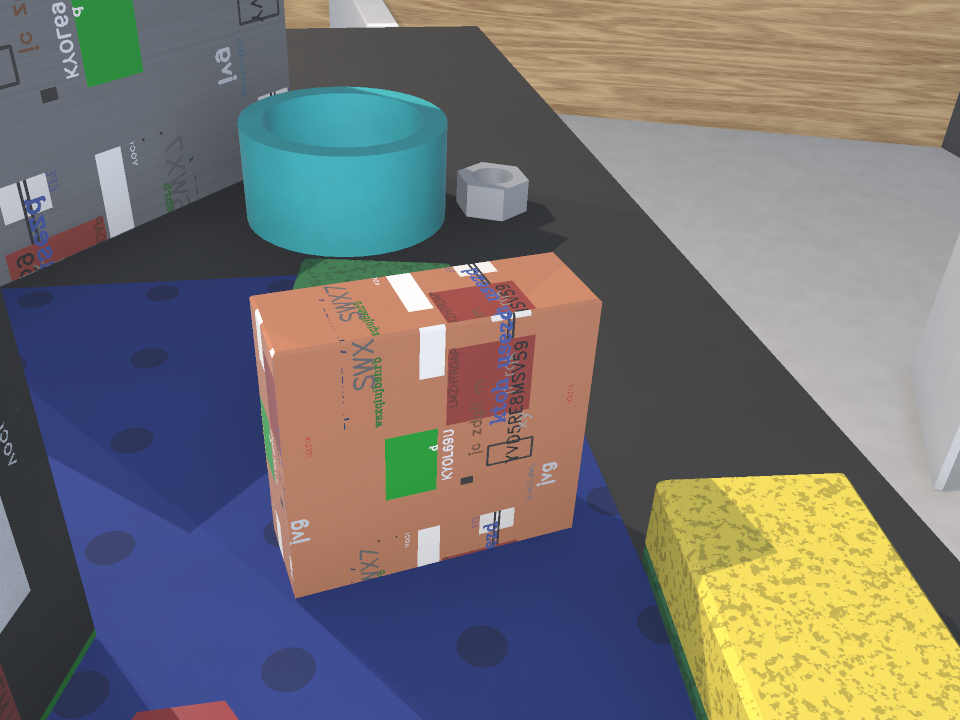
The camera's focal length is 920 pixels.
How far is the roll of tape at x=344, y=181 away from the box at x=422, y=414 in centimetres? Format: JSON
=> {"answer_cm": 19.7}
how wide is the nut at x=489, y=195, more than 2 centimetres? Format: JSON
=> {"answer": true}
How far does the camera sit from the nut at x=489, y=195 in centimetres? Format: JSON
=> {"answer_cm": 45.4}
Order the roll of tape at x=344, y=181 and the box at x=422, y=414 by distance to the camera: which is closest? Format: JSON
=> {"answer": "box"}
